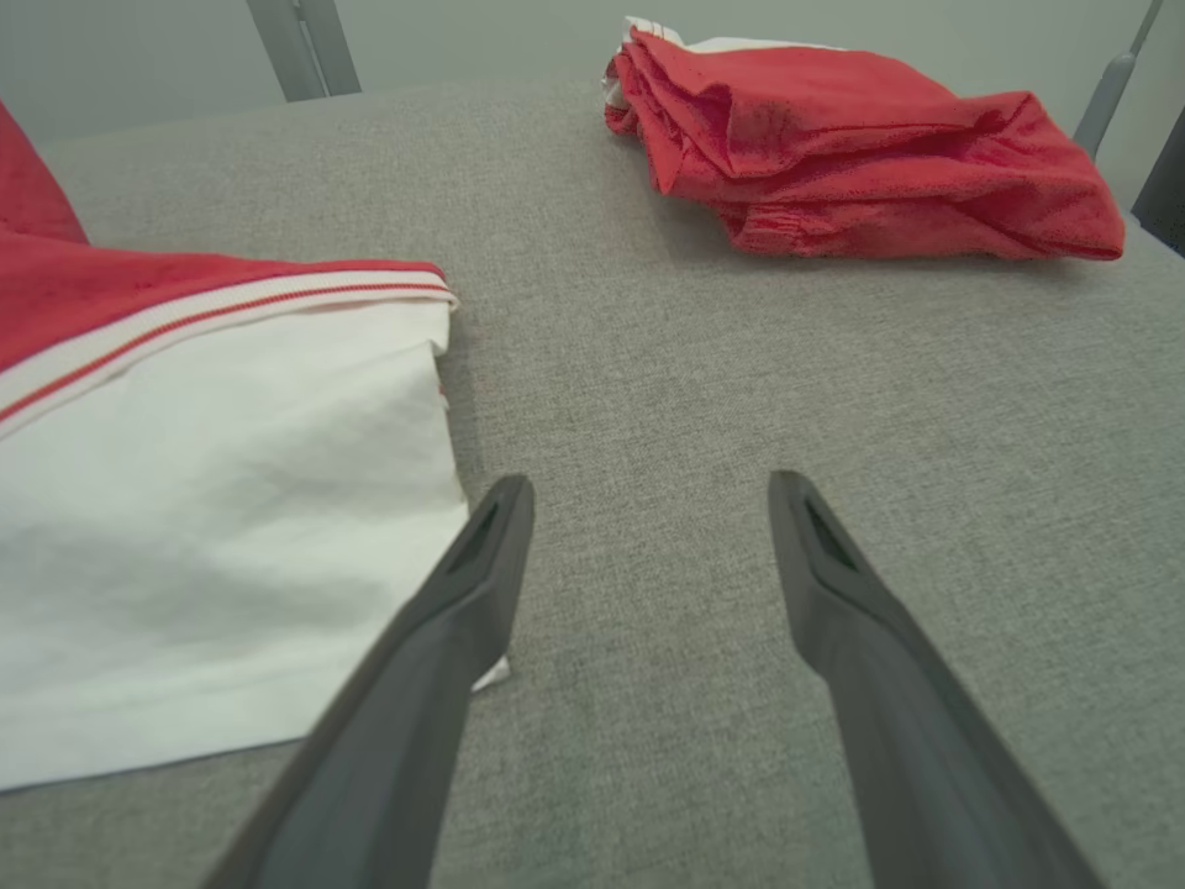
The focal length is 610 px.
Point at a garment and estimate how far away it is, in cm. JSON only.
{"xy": [833, 152], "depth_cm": 18.6}
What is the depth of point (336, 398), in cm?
13.5
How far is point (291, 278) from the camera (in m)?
0.161
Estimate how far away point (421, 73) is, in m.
0.618
